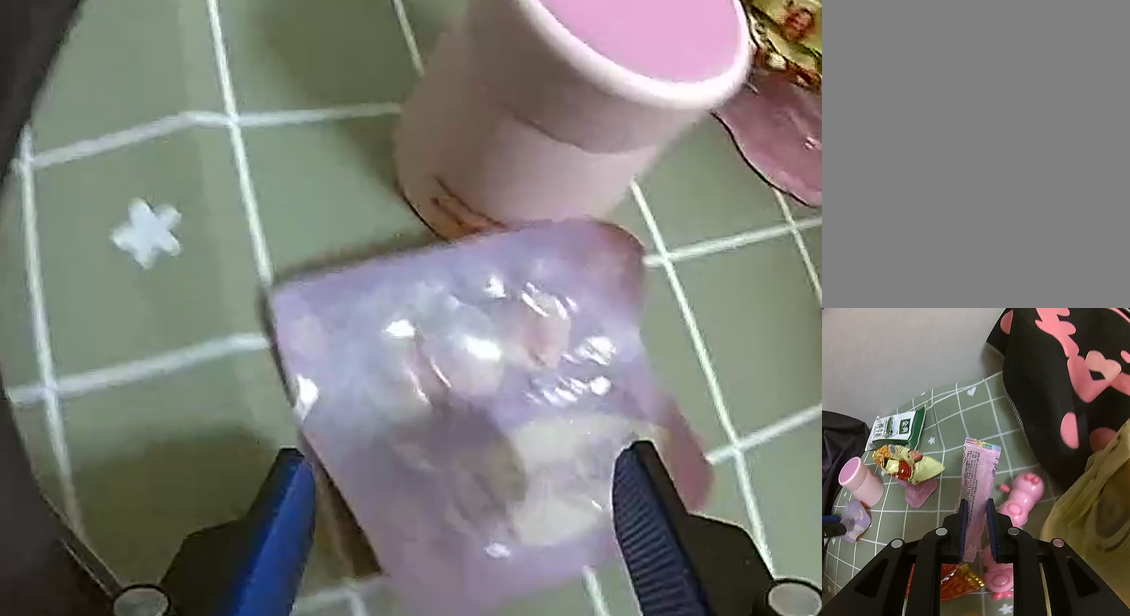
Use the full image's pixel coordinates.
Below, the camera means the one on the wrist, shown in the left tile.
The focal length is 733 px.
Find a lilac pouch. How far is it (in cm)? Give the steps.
Position in the image: (469, 365)
Opposite edges: (441, 243), (542, 588)
Size in the image = √((542 − 441)² + (588 − 243)²) = 359 px
Real size ≈ 7.3 cm
Depth = focal length × real size / size in the image = 733 × 7.3 / 359 = 14.9 cm
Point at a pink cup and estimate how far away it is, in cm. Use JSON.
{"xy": [588, 68], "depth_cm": 10.6}
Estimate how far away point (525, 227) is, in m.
0.148
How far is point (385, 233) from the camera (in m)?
0.156
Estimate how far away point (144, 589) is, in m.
0.077
